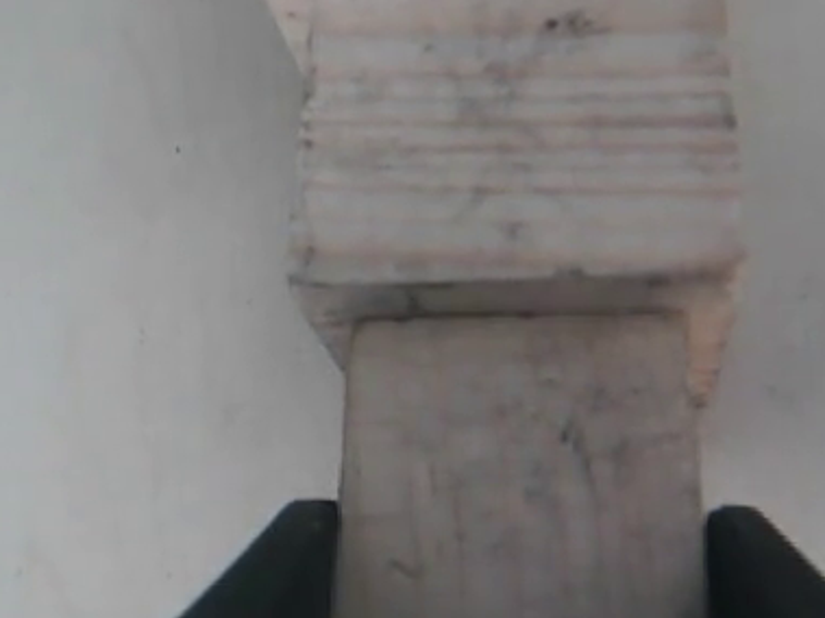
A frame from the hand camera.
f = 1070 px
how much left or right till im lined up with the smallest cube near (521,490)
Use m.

0.001 m right to line up with the smallest cube near (521,490).

